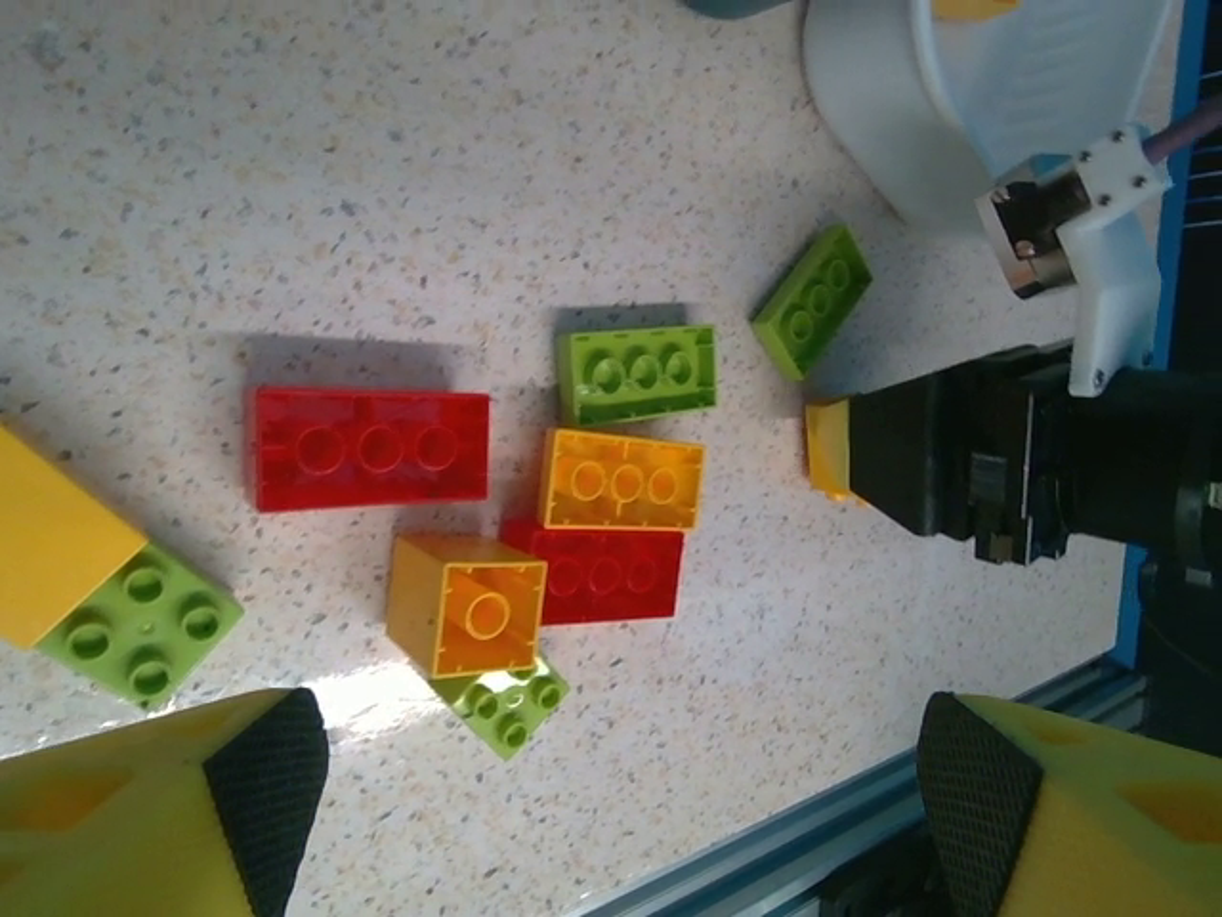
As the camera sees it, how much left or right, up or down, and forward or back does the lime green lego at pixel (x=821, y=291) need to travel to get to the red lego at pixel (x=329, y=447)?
Left by 16.4 cm; down by 6.8 cm; back by 12.2 cm.

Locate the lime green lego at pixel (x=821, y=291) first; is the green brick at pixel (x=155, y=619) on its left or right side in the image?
Left.

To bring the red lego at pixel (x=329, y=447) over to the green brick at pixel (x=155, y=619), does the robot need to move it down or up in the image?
Down.

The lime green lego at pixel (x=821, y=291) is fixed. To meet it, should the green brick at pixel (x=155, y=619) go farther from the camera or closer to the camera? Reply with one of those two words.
Farther.

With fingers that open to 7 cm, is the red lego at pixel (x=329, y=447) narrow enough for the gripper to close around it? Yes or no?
Yes.

